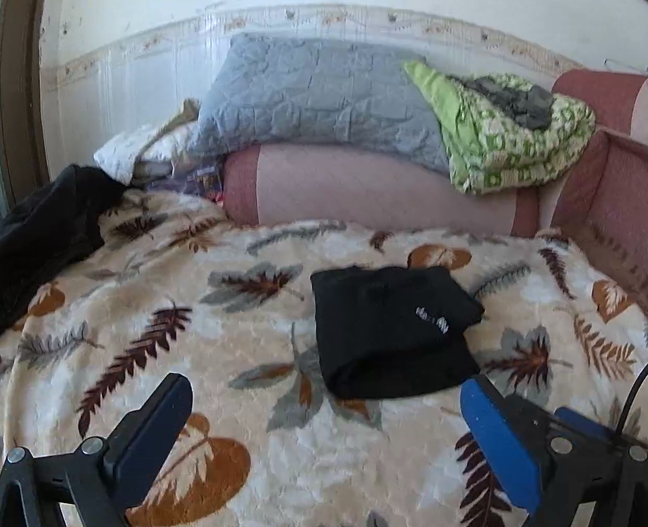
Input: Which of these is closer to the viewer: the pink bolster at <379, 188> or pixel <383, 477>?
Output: pixel <383, 477>
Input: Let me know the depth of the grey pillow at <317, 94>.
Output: 24.7 inches
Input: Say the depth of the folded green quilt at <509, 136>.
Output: 21.0 inches
